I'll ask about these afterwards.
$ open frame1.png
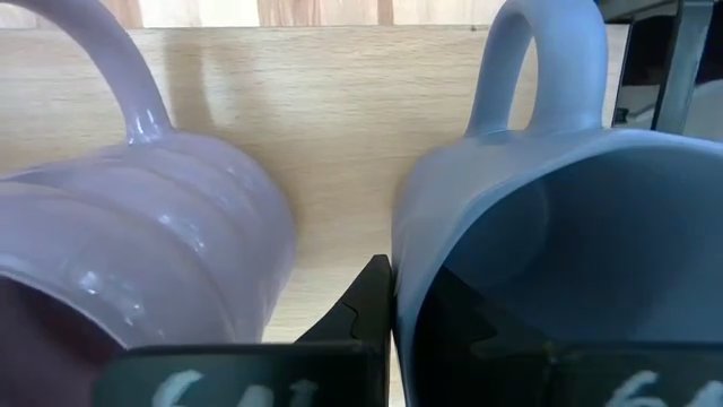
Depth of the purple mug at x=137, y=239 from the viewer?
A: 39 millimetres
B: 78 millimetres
B
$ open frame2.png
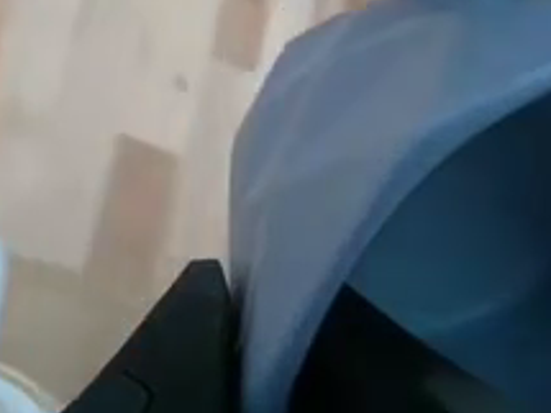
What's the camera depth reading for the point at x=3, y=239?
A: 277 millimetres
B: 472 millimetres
B
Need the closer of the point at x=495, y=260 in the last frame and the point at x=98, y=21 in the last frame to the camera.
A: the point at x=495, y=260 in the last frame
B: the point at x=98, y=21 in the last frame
A
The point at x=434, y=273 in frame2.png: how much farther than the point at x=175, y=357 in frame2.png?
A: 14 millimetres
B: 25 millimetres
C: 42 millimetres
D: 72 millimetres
D
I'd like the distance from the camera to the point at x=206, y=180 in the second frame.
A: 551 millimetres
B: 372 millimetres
A
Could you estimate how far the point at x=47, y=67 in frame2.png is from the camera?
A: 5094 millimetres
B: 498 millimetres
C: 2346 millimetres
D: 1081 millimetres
B
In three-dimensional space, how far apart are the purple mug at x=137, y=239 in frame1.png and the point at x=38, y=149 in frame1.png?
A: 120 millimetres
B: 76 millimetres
A
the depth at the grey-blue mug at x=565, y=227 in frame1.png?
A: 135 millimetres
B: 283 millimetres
A
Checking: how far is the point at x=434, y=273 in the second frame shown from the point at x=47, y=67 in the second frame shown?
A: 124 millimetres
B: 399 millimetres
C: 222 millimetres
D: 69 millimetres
B
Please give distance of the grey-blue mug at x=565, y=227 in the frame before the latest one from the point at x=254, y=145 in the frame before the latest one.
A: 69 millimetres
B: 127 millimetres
B
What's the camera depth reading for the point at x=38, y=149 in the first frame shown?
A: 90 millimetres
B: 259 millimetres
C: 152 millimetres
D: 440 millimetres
C
